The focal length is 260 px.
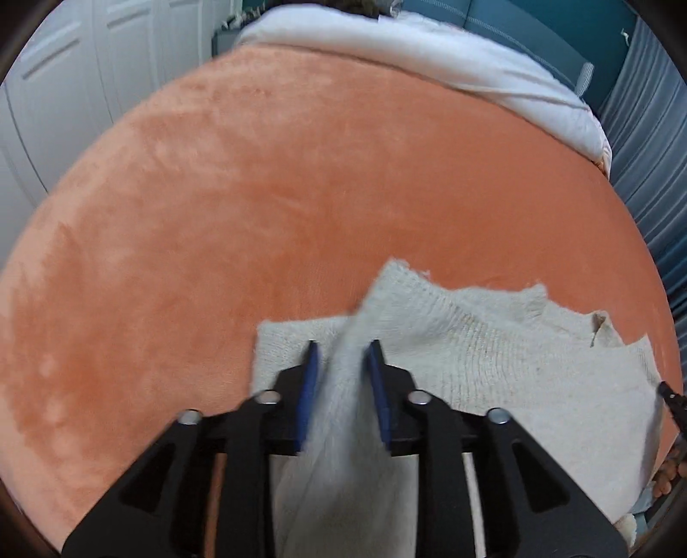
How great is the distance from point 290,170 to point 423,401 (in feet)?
0.756

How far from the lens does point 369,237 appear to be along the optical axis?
8.37 inches

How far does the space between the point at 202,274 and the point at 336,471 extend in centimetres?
15.0

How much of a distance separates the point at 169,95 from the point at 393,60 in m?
0.567

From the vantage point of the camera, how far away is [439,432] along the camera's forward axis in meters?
0.060

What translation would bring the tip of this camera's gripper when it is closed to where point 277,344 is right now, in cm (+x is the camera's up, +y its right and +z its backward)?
(-0.2, -3.7, -1.2)

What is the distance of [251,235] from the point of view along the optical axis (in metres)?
0.192

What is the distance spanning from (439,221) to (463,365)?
0.483 ft

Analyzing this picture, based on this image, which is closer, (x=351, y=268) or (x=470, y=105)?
(x=351, y=268)

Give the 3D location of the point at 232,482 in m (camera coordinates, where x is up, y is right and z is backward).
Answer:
(-0.046, -0.025, -0.043)

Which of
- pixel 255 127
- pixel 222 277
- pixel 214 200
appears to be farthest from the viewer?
pixel 255 127

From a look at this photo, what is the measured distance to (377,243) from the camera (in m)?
0.211

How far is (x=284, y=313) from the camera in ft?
0.549

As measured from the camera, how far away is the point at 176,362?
0.135 m

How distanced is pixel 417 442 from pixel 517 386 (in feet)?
0.417

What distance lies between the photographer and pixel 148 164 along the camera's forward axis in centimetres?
21.2

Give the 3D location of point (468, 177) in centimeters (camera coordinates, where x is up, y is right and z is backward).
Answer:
(13.2, 16.4, -29.7)

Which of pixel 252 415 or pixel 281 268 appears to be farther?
pixel 281 268

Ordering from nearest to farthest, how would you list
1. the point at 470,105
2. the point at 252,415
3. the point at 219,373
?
1. the point at 252,415
2. the point at 219,373
3. the point at 470,105

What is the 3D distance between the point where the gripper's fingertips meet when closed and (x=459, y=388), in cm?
7.6

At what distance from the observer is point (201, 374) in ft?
0.445

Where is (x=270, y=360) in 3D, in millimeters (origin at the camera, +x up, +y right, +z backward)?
(-45, -40, -137)

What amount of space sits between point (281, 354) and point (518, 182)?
1.370ft

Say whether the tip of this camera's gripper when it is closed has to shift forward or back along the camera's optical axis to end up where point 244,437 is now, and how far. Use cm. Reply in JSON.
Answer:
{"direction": "back", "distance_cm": 7.2}

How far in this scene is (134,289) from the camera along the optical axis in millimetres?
149

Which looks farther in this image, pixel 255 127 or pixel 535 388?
pixel 255 127

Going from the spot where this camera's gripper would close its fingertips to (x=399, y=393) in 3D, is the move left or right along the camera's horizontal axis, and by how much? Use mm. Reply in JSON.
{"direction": "right", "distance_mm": 20}
